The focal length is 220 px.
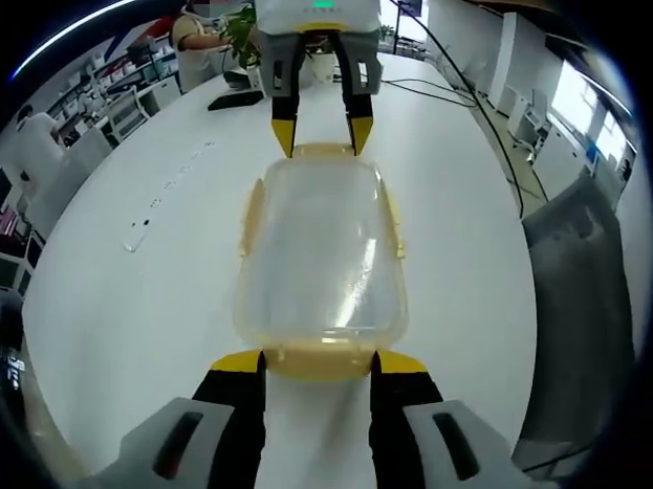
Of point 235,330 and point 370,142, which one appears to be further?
point 370,142

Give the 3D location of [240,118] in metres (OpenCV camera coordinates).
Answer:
(-0.199, -0.297, 0.432)

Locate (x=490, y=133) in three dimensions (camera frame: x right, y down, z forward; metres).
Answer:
(1.866, -1.271, 1.765)

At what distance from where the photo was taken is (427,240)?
241mm

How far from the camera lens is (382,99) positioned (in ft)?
1.594

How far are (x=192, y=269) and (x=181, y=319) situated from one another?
6.0 centimetres

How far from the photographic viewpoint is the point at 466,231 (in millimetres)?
248

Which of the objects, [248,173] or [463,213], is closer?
[463,213]

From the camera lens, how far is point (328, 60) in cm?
46.4

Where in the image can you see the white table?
(113,305)

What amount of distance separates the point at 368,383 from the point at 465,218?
0.242 meters

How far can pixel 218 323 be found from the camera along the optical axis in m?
0.189

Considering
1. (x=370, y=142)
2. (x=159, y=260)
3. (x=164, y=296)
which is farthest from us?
(x=370, y=142)

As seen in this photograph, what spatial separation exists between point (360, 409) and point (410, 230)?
0.197m

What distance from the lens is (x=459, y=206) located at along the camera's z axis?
0.891ft

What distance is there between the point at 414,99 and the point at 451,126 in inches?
6.50

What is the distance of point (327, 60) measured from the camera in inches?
18.24

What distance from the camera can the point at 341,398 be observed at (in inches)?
6.08
